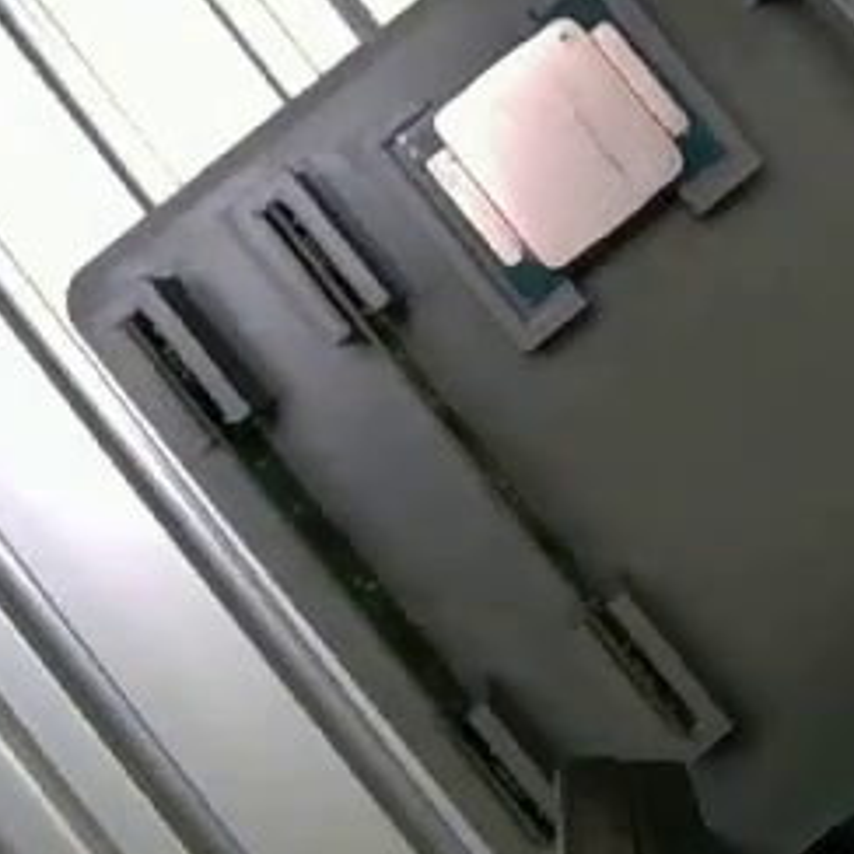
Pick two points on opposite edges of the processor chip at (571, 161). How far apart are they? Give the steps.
True span ~ 4.3 cm
Opposite edges: (495, 63), (622, 226)
Span in pixels = sqrt((622 - 495)**2 + (226 - 63)**2) = 207 px
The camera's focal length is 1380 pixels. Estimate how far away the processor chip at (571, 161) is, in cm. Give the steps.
Depth = focal length * true span / span in pixels = 1380 * 4.3 / 207 = 28.7 cm
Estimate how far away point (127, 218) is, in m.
0.308
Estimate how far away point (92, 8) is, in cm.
31.0
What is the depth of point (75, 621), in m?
0.306
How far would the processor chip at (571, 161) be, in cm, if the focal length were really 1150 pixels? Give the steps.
Depth = focal length * true span / span in pixels = 1150 * 4.3 / 207 = 23.9 cm
